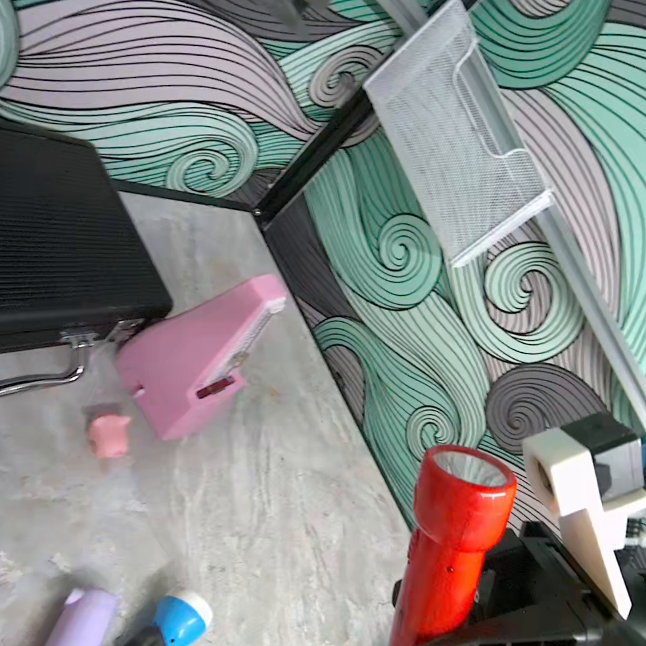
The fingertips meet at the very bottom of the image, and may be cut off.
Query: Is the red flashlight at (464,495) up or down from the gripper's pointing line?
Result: down
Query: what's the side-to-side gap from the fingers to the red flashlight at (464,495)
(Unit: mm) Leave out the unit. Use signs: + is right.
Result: 36
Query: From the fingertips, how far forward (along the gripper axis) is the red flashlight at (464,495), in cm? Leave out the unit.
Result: 9.4
